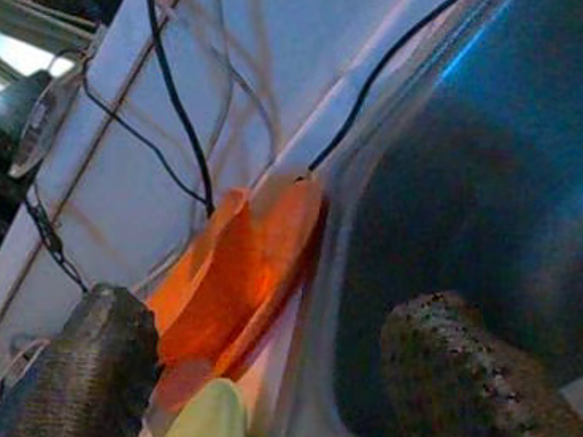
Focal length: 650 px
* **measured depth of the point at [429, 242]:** 46.4 centimetres
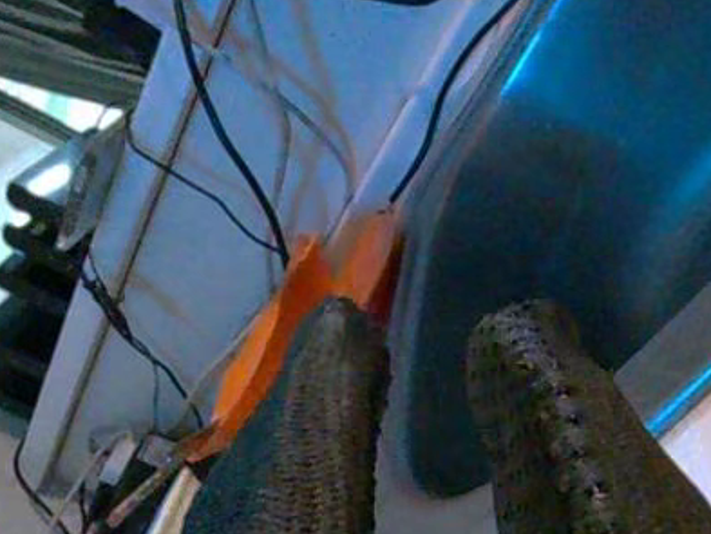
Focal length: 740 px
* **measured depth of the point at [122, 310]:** 75.2 centimetres
